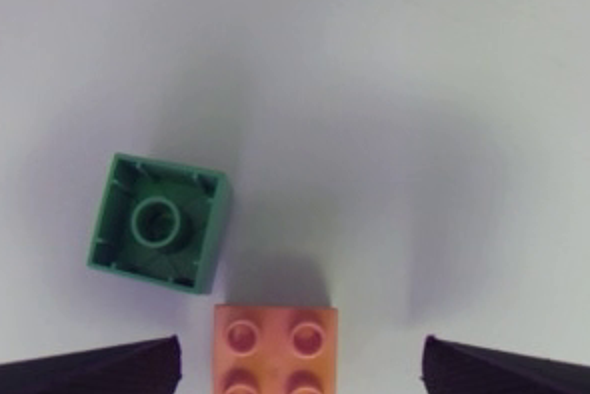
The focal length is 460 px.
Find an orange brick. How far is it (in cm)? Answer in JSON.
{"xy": [277, 365], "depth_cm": 11.1}
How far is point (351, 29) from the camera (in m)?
0.146
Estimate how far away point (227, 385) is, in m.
0.110
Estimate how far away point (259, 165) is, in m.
0.137
